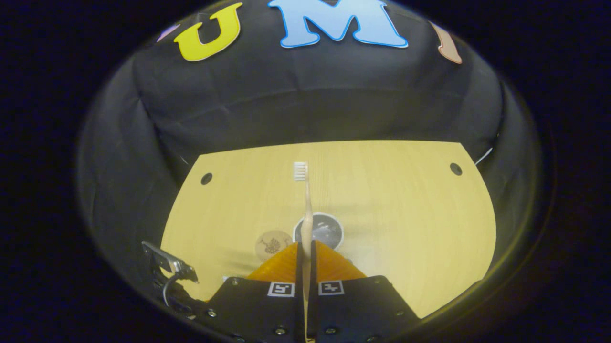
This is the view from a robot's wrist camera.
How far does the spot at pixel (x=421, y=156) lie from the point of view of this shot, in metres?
0.391 metres
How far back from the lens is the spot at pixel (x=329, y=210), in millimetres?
342 millimetres
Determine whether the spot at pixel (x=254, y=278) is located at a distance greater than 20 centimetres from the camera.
No
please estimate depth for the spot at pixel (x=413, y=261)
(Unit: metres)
0.214 metres
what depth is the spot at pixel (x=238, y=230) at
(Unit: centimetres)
33.5 centimetres
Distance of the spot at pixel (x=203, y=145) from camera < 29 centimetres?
No
